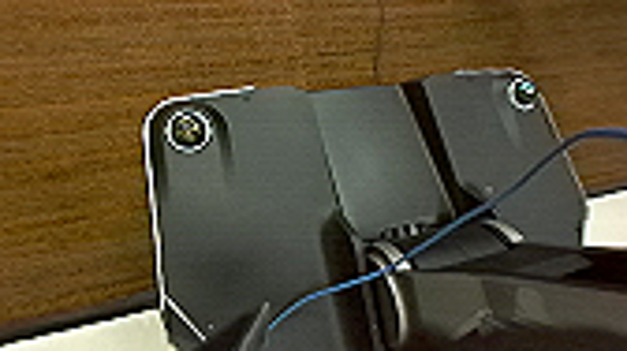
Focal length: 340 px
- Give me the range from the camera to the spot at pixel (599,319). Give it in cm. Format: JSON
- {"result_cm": 19.4}
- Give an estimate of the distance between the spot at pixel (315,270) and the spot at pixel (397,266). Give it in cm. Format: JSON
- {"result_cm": 10.8}
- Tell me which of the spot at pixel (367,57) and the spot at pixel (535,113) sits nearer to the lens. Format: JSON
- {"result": "spot at pixel (535,113)"}
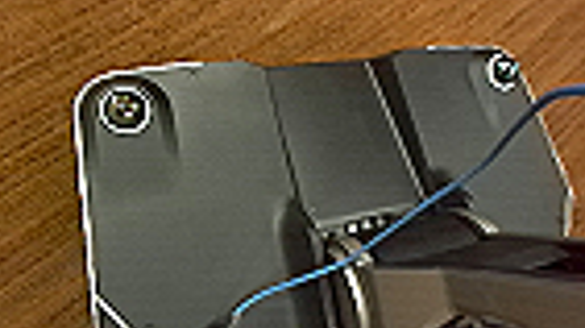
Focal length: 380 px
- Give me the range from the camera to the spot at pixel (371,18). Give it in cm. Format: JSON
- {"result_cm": 90.7}
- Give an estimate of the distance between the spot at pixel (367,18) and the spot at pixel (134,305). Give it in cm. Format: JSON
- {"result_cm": 79.4}
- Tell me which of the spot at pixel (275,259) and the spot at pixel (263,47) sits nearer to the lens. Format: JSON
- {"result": "spot at pixel (275,259)"}
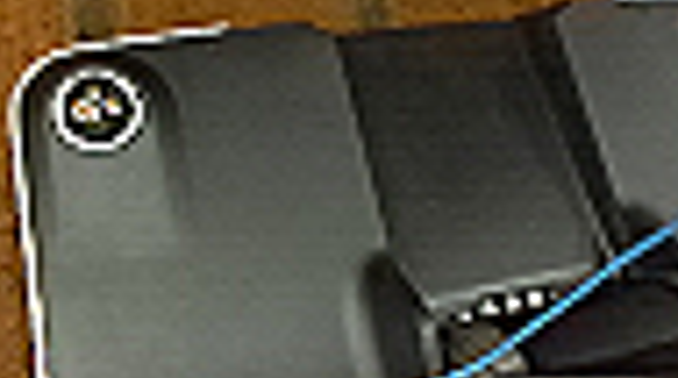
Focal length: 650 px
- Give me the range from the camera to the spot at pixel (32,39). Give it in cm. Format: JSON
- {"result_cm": 71.4}
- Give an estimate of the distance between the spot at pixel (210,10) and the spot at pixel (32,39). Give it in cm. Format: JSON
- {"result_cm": 19.2}
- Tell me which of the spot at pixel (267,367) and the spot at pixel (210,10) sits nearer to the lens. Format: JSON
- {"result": "spot at pixel (267,367)"}
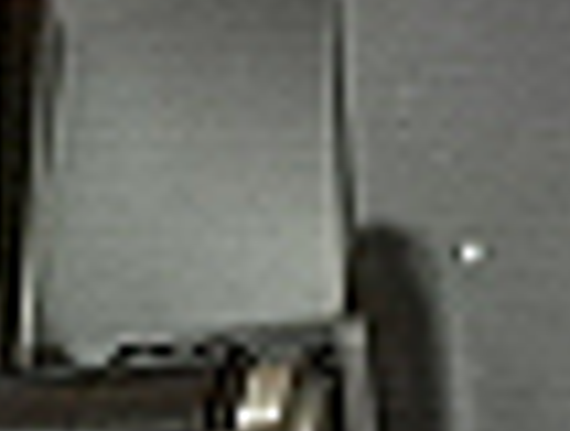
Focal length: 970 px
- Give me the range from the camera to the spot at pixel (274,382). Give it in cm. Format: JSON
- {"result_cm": 33.9}
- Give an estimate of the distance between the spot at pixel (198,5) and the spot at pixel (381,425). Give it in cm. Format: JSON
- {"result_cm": 26.6}
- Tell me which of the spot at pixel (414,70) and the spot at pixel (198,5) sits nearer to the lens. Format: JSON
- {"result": "spot at pixel (414,70)"}
